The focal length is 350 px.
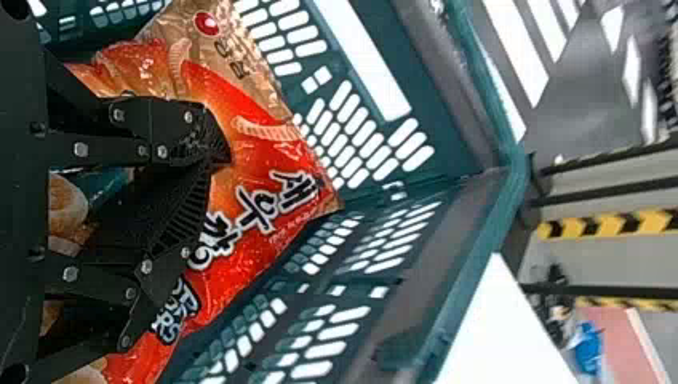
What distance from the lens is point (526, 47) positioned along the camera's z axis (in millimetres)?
2815

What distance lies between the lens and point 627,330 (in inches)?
106.27

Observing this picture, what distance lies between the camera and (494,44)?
7.952 ft

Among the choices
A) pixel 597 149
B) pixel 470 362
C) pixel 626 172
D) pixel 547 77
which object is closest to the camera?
pixel 470 362

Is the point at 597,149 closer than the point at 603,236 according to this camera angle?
No

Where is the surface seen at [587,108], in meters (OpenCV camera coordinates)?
(2.632, -0.875, 3.641)

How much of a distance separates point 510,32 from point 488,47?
19.56 inches

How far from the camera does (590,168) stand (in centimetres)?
254.1

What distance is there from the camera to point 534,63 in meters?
2.859

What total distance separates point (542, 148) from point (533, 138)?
163 millimetres

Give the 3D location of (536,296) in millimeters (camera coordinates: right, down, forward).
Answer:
(1204, 650, 2102)

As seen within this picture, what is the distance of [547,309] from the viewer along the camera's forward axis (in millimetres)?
2136

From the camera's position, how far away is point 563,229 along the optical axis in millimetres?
2178

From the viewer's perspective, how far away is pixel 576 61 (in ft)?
12.101

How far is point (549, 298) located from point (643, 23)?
8.953 meters

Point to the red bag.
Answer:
(264, 133)

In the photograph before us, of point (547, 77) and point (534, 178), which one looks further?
point (547, 77)

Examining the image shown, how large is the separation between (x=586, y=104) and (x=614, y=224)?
2.252 m
